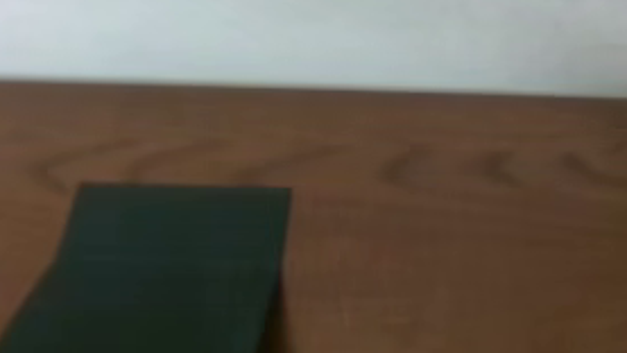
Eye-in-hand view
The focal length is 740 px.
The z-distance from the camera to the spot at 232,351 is 0.56 m.
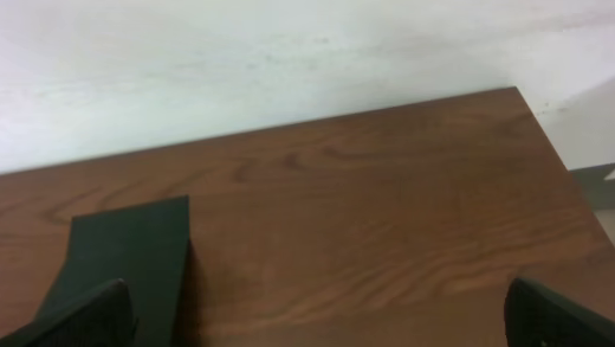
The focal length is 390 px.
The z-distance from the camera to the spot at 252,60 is 0.62 m.
